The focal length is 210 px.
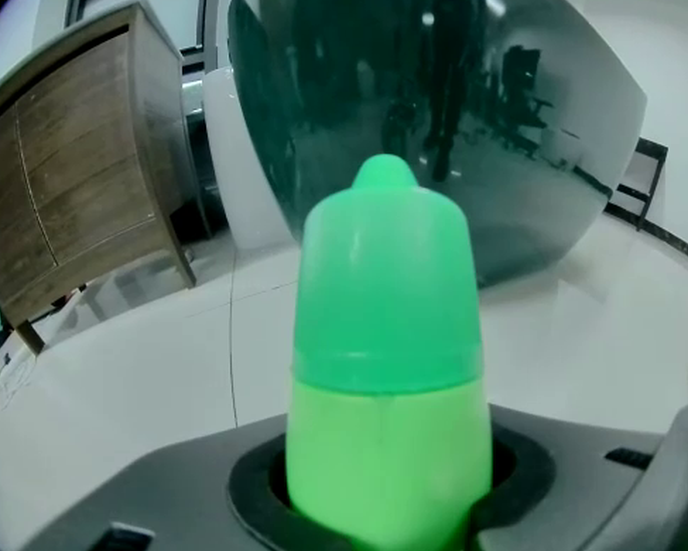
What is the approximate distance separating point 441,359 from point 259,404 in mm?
293

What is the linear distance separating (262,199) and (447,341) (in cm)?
69.8

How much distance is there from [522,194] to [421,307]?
32.9cm

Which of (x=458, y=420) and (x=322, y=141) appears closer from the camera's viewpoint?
(x=458, y=420)

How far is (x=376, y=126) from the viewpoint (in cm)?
19.1

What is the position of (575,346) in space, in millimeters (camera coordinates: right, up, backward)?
(409, -125, -232)

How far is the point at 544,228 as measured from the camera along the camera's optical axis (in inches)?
12.37

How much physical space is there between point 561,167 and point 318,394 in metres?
0.44

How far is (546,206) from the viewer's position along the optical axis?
27.1 cm

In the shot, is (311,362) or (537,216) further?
(537,216)

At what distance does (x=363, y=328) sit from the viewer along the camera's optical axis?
6.3 cm

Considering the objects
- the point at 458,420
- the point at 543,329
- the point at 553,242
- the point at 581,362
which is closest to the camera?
the point at 458,420

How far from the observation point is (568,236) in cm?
37.2

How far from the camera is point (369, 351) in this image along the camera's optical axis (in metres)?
0.06

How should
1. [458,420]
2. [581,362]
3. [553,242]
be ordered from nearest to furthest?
1. [458,420]
2. [581,362]
3. [553,242]

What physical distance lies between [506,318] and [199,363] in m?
0.56

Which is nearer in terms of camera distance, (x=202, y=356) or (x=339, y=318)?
(x=339, y=318)

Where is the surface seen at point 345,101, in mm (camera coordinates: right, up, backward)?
(-6, 172, -183)

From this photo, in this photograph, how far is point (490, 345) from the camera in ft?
0.92

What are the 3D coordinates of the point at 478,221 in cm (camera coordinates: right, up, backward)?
(18.6, 8.1, -26.1)

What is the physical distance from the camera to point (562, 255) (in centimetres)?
44.9

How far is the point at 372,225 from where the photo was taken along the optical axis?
0.07 meters

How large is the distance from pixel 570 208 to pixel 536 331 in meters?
0.28
